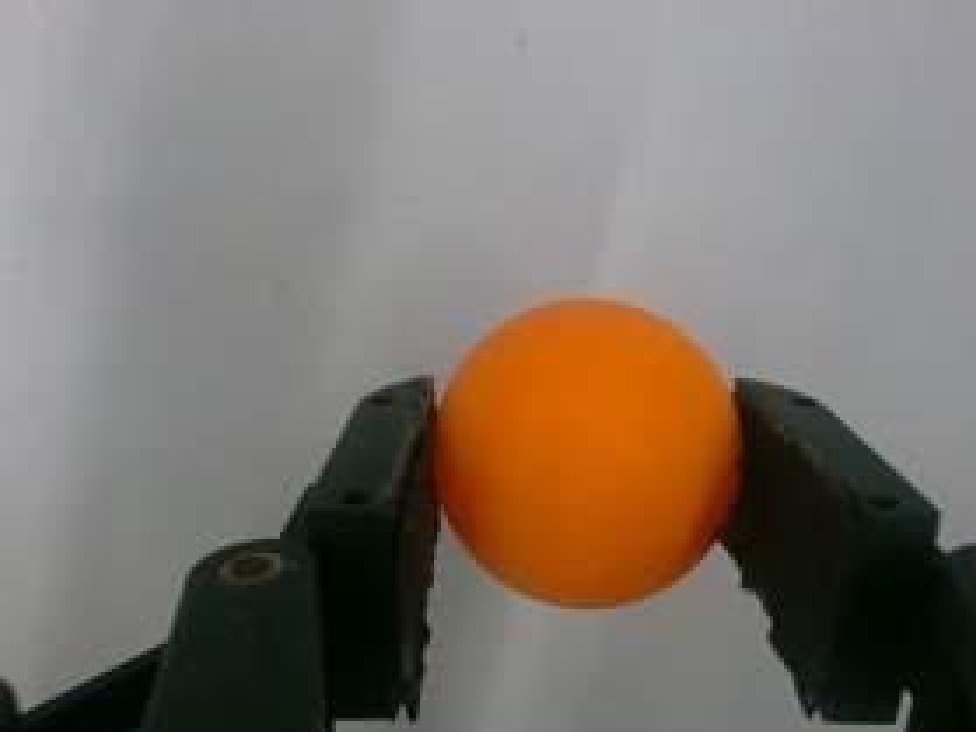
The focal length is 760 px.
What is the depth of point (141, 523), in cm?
18.0
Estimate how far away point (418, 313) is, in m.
0.17
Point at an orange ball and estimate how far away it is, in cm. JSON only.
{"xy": [585, 422], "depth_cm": 7.6}
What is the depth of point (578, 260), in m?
0.17
